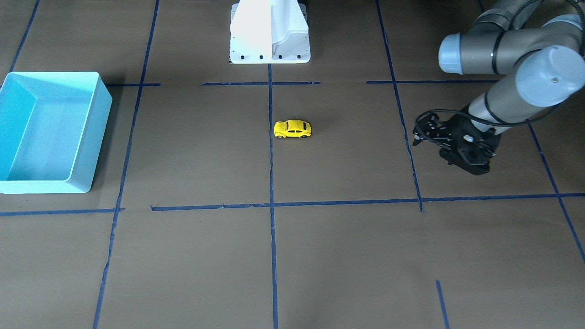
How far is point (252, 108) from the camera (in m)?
0.96
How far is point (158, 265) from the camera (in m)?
0.76
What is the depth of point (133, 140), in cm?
88.8
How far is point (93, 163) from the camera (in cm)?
83.5
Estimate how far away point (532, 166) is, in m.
0.92
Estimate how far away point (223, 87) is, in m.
0.98
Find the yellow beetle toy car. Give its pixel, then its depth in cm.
(287, 128), 89.6 cm
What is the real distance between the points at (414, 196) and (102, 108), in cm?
89.4
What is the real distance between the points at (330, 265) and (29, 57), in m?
1.11
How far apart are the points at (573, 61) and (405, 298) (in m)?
0.57
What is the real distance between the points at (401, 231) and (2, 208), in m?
1.02
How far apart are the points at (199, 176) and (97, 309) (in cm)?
38.1
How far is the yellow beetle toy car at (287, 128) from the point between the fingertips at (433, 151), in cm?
38.5
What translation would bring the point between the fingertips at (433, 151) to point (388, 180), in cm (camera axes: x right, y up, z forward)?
-5.8, -7.3, 15.0
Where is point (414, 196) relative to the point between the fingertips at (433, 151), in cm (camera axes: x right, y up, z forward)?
0.8, -11.6, 13.4
